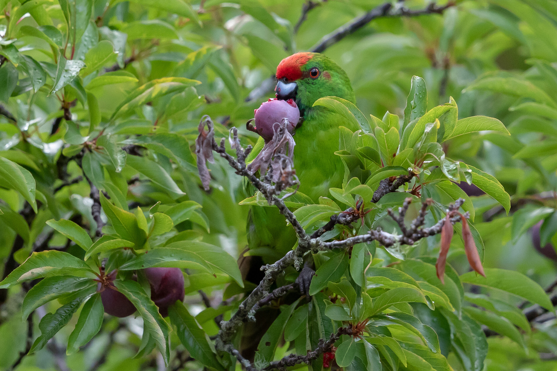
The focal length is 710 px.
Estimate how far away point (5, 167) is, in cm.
50.8
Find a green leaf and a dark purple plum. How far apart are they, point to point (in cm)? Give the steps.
Green leaf: at (188, 258), depth: about 51.8 cm
Dark purple plum: at (165, 287), depth: about 55.6 cm
Difference in the image plane: about 3.5 cm
Depth difference = 55.6 - 51.8 = 3.8 cm
Total distance = sqrt(difference in the image plane^2 + depth difference^2) = sqrt(3.5^2 + 3.8^2) = 5.2 cm
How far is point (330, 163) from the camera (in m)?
0.594
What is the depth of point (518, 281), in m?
0.609
